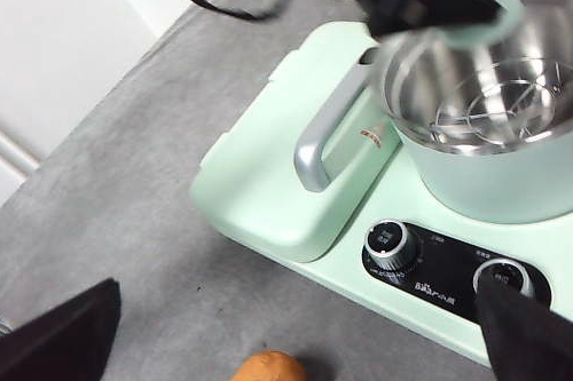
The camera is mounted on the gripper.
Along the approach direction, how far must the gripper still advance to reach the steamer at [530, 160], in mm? 179
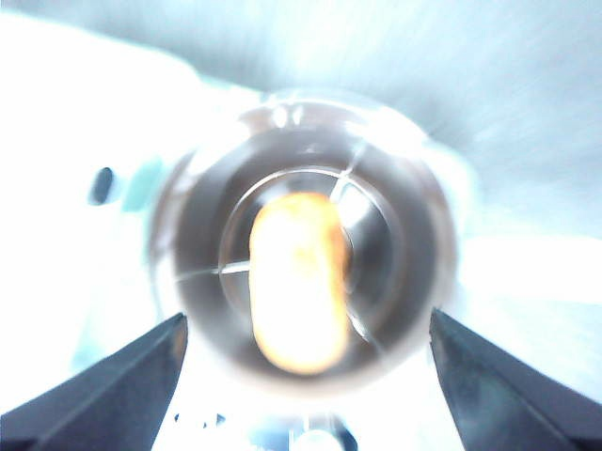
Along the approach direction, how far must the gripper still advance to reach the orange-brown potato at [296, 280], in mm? 86
